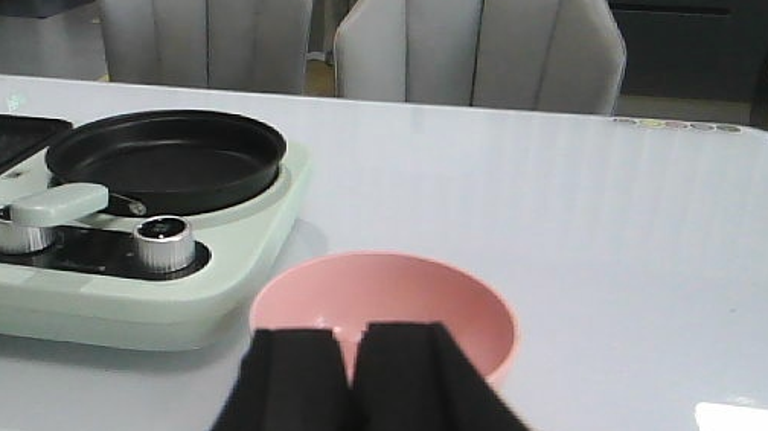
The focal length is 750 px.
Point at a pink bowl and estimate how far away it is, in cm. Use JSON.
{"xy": [339, 293], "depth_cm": 42.3}
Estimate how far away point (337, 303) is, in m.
0.422
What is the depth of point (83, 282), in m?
0.395
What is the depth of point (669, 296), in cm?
51.1
